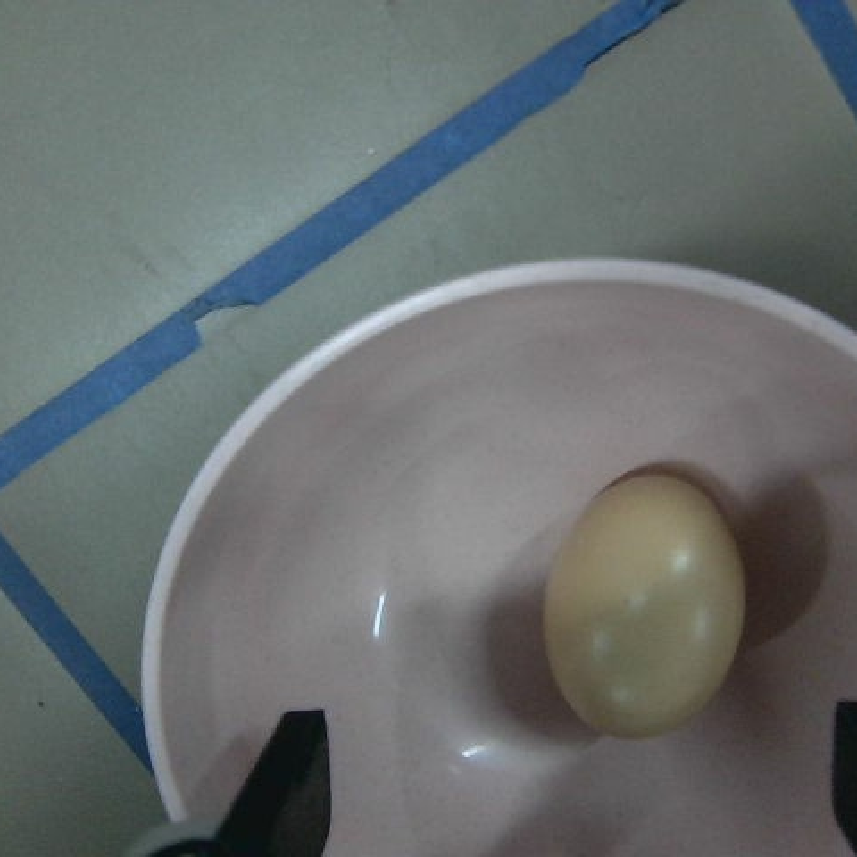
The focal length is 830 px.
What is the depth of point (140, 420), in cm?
20.1
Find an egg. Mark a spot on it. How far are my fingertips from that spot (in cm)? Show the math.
Where the fingertips would meet: at (574, 728), depth ≈ 16.0 cm
Egg: at (641, 616), depth ≈ 17.0 cm
Ahead = object depth − fingertip depth = 17.0 − 16.0 = 1.0 cm
Right of the fingertips ≈ 1.5 cm
Down from the fingertips ≈ -1.9 cm
Total distance = √(ahead² + right² + down²) = √(1.0² + 1.5² + (-1.9)²) = 2.6 cm
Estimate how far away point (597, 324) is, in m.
0.15
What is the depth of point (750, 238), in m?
0.19
